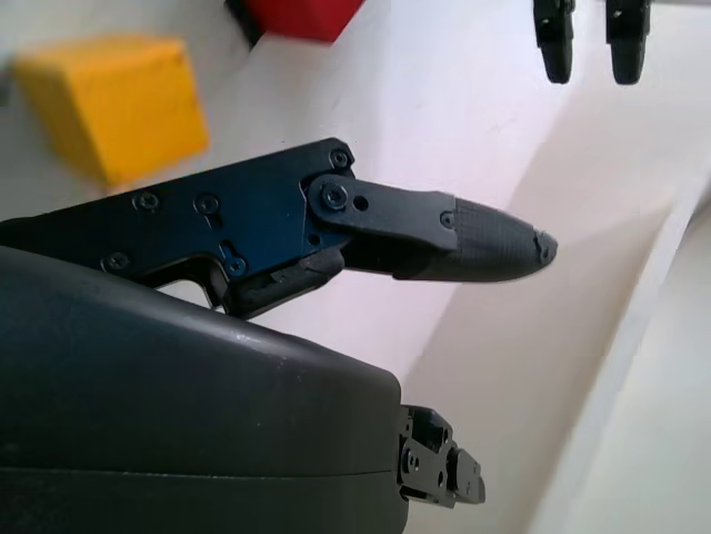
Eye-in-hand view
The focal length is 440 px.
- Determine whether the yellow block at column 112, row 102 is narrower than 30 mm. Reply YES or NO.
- NO
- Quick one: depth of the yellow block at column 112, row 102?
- 6.3 in
